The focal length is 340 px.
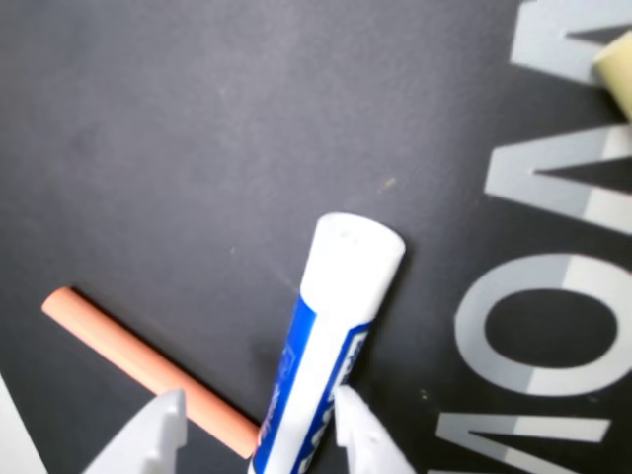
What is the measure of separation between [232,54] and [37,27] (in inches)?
2.13

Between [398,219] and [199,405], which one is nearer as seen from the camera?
[398,219]

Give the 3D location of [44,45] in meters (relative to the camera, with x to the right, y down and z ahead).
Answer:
(-0.068, -0.049, 0.085)

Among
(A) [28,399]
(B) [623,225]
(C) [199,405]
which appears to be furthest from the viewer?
(A) [28,399]

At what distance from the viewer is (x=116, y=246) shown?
0.10 m

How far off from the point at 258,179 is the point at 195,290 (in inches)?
1.58

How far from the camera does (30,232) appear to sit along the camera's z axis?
11.0 centimetres

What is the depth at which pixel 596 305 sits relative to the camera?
73 millimetres

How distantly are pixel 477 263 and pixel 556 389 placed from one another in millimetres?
38

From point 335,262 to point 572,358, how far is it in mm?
59

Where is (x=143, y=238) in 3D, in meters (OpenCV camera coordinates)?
(-0.048, -0.001, 0.098)

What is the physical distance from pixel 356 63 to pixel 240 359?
87 millimetres

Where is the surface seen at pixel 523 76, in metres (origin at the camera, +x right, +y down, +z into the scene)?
(0.038, -0.030, 0.062)

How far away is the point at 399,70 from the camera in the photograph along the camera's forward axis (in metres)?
0.07

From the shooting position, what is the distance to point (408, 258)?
0.08 metres

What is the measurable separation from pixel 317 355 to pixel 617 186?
7.0cm

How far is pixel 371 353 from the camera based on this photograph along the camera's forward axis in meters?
0.09

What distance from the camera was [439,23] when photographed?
6.2 centimetres

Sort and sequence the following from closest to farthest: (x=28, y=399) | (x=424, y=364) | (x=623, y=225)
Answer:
(x=623, y=225) → (x=424, y=364) → (x=28, y=399)

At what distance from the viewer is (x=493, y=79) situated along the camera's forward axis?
63 mm

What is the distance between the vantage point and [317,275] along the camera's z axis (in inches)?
3.01

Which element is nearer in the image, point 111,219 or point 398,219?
point 398,219

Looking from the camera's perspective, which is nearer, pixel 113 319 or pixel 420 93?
pixel 420 93
